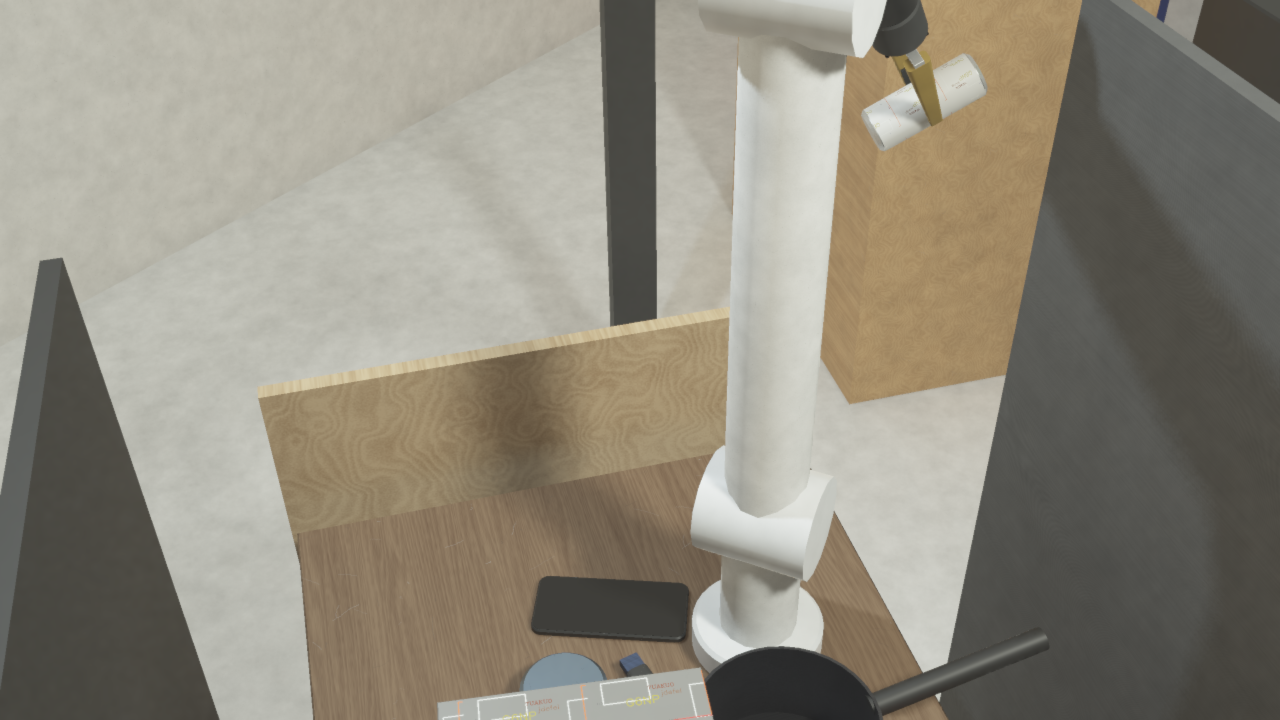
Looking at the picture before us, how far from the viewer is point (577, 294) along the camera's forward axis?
3.324 m

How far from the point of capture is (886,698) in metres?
1.165

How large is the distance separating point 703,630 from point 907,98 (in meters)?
0.625

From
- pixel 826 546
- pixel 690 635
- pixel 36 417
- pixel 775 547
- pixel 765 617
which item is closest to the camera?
pixel 36 417

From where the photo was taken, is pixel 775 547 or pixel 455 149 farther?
pixel 455 149

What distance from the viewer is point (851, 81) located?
2632 millimetres

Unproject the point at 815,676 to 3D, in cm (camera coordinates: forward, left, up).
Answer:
(122.3, -16.4, -29.5)

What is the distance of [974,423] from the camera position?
2912 mm

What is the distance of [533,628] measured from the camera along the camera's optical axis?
1.348m

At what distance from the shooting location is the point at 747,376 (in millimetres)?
1086

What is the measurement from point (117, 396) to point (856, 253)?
1712mm

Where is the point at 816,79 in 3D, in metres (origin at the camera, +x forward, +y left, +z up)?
(0.913, -0.123, 0.196)

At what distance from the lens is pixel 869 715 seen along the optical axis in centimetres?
117.9

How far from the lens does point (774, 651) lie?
1.213 m

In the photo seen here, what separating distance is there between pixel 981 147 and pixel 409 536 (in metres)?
1.622

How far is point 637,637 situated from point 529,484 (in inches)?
11.97

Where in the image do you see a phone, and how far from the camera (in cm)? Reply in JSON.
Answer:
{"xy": [611, 609], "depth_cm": 136.5}

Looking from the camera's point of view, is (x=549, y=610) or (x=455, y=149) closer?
(x=549, y=610)
